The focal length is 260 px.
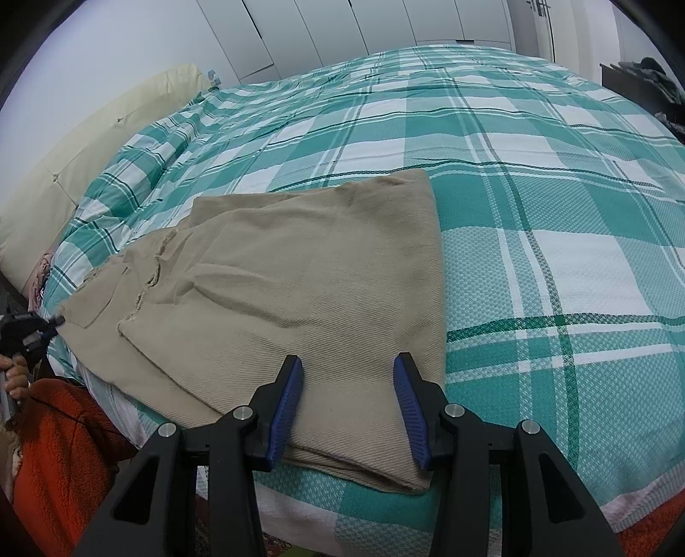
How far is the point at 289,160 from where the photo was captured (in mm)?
331

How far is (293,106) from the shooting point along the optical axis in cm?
56.1

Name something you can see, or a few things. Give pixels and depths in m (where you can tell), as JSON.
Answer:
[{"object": "tan pants", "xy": [299, 274], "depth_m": 0.159}, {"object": "teal plaid bedspread", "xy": [534, 180], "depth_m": 0.169}, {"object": "orange fleece sleeve", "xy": [56, 449]}, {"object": "cream headboard", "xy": [86, 158]}]

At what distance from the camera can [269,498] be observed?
0.089 m

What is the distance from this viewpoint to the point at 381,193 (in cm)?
17.8

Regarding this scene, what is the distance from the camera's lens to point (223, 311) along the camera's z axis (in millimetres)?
164

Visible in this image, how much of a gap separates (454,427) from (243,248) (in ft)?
0.610

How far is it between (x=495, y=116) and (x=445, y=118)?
0.074 metres

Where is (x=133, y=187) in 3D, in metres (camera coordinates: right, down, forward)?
(-0.628, -0.314, 0.541)

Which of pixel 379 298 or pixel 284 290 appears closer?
pixel 379 298

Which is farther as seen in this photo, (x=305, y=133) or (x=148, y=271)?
(x=305, y=133)

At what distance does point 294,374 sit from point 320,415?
0.070ft

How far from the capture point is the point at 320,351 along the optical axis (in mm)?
125

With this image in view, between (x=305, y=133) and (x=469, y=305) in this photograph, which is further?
(x=305, y=133)

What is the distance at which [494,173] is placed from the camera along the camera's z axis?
0.618 feet

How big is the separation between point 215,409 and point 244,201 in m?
0.214

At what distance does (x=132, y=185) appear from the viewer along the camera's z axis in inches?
21.13

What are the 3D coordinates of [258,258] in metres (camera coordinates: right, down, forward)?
(-0.062, -0.026, 0.180)
